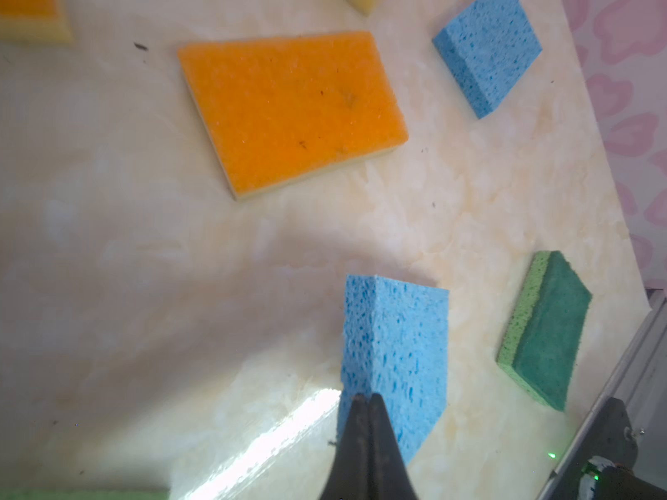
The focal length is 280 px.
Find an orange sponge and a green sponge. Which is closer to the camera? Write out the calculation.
Orange sponge: at (297, 105), depth ~ 15.2 cm
Green sponge: at (544, 330), depth ~ 23.9 cm
Compare the depths: 15.2 < 23.9
Answer: orange sponge
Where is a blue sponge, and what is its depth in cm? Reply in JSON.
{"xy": [488, 46], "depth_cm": 24.5}
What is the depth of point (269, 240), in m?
0.159
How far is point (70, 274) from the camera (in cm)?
11.9
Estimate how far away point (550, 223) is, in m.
0.295
